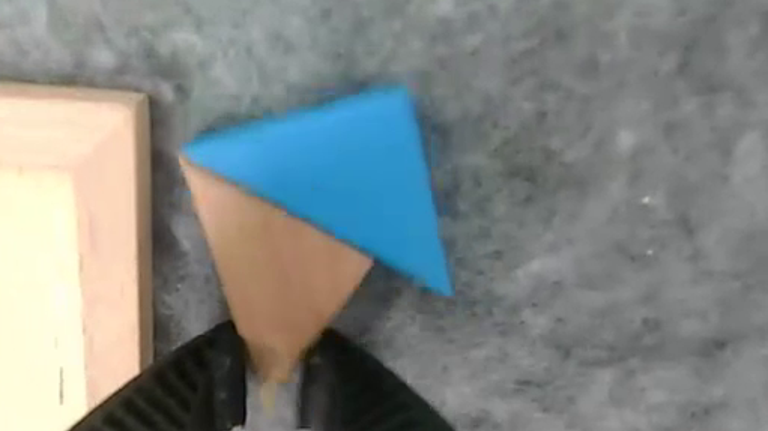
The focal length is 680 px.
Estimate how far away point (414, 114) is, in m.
0.10
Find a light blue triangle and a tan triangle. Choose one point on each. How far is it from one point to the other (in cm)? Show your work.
Light blue triangle: at (341, 164), depth ≈ 10.2 cm
Tan triangle: at (289, 275), depth ≈ 10.8 cm
Offset in the image plane ≈ 1.9 cm
Depth offset = 10.8 − 10.2 = 0.6 cm
Distance = √(offset in the image plane² + depth offset²) = √(1.9² + 0.6²) = 2.0 cm
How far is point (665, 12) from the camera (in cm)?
10.0
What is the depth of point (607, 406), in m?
0.12
